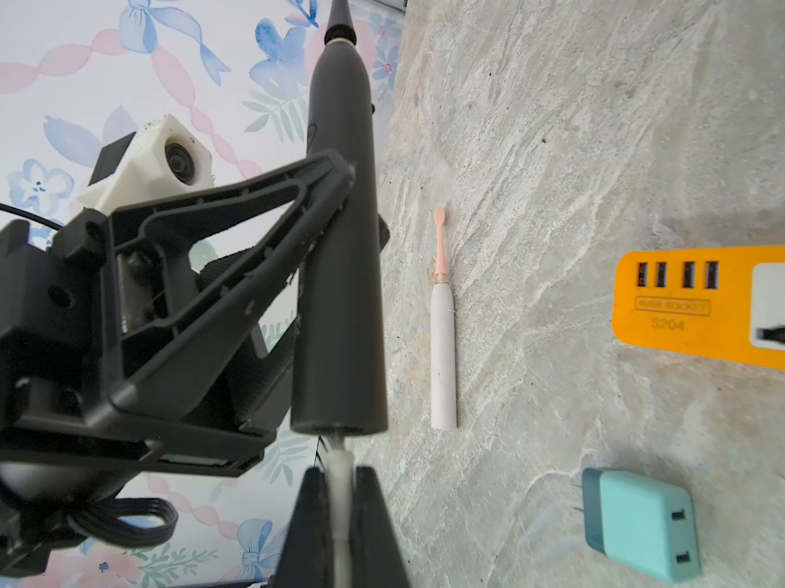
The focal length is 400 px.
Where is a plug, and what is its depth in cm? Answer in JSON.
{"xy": [637, 511], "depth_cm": 20.8}
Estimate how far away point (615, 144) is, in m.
0.274
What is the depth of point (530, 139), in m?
0.348
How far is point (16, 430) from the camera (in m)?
0.093
